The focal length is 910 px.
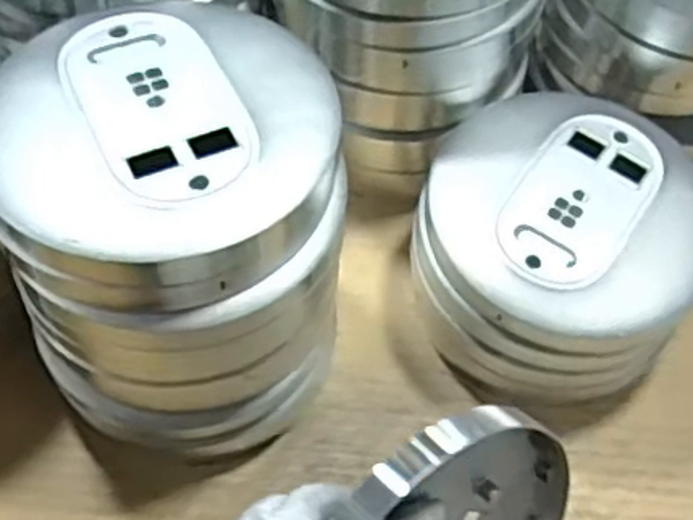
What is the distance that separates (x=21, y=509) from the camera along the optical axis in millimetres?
418

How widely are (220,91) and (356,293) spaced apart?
0.166 m

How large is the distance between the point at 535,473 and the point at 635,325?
0.076 meters

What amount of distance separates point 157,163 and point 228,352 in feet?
0.288

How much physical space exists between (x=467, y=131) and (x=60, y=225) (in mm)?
209

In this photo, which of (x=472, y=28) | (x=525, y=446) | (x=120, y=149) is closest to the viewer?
(x=120, y=149)

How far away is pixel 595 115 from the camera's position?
44.0 cm

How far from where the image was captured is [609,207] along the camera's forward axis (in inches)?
16.22

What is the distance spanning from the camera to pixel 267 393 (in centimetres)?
40.3

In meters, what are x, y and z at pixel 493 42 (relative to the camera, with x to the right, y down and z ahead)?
(0.071, -0.105, 0.439)

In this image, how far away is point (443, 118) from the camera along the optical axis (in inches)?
18.41

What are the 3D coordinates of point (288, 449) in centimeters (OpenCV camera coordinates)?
(-2.8, 9.0, 43.4)

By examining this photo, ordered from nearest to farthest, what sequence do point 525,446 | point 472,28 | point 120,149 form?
point 120,149
point 525,446
point 472,28

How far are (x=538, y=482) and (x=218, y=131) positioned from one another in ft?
0.657

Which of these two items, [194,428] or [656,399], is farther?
[656,399]

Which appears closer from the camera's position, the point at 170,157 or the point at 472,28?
the point at 170,157

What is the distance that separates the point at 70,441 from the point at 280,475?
0.329ft

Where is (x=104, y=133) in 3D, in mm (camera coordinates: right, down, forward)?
(-87, -46, 330)

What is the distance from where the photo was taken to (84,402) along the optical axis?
1.310 feet

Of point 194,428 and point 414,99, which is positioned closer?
point 194,428

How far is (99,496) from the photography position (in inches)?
16.58

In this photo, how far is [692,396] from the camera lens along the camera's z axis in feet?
1.466

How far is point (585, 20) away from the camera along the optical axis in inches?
18.59
